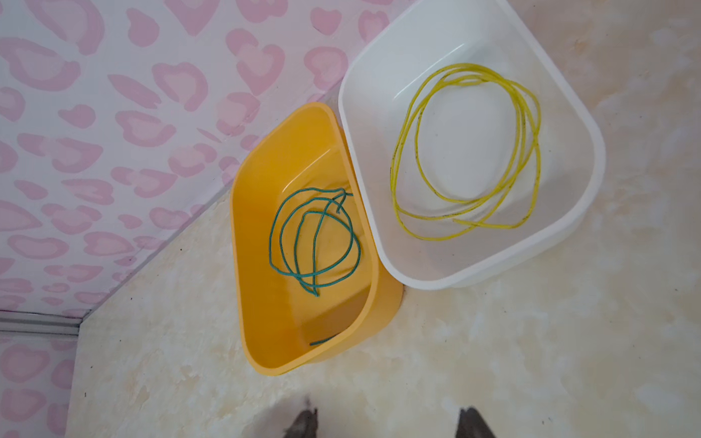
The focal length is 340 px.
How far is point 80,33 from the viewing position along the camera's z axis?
39.8cm

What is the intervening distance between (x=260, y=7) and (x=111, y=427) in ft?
2.04

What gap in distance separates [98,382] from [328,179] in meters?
0.57

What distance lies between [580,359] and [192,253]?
544mm

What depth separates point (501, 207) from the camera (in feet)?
0.90

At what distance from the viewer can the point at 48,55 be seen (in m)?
0.41

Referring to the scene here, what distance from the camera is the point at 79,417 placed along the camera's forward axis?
64.0 centimetres

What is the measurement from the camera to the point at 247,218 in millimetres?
412

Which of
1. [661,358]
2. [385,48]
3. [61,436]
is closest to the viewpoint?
[661,358]

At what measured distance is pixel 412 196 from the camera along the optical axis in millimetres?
332

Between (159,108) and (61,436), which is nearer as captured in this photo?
(159,108)

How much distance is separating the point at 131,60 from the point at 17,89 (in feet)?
0.41

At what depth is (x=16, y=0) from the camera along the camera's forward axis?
369mm

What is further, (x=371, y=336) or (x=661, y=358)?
(x=371, y=336)

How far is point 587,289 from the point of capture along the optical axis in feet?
0.72

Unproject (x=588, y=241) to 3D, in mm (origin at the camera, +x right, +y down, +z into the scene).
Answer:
(174, 16, 228)

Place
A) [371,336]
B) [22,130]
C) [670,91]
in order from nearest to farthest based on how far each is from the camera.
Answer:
[670,91] < [371,336] < [22,130]

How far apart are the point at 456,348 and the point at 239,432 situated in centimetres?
27.5

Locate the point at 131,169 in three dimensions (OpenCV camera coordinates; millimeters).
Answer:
(-318, -66, 538)

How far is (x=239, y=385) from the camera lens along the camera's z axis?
40.9cm

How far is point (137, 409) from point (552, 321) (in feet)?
1.93

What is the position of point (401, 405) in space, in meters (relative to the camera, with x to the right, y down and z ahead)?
(0.045, 0.150, 0.278)

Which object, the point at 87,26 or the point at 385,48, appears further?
the point at 87,26
